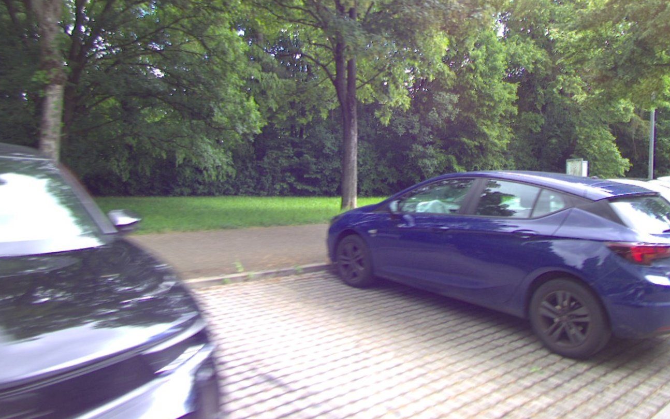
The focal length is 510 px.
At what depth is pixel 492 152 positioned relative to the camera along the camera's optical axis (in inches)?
1186

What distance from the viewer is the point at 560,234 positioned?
4295 millimetres

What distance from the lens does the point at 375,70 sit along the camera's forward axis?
1625cm

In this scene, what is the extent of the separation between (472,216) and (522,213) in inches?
20.7

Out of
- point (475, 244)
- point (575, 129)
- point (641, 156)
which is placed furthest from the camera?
point (641, 156)

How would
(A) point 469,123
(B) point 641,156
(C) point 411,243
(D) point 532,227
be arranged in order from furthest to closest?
(B) point 641,156 > (A) point 469,123 > (C) point 411,243 > (D) point 532,227

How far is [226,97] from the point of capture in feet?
58.8

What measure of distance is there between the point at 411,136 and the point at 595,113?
12236 millimetres

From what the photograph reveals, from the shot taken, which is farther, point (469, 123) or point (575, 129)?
point (575, 129)

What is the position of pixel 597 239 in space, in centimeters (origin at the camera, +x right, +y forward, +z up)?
(209, 410, -23)

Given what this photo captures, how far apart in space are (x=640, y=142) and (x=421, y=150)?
19.3m

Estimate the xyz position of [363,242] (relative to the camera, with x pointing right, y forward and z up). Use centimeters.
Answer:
(34, 615, -37)

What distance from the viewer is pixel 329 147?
28.4 meters

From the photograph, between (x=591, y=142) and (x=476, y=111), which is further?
(x=591, y=142)

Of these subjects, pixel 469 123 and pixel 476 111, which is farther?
pixel 469 123

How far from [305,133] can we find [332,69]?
61.9 feet

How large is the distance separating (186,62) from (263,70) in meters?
12.7

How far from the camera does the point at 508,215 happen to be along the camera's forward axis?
474 centimetres

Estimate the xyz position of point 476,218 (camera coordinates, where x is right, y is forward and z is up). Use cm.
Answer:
(137, 495, -9)

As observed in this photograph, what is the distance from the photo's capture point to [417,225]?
546 cm

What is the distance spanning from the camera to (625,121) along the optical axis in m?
36.3

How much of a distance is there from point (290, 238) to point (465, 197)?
456 cm

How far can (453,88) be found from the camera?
3007 cm
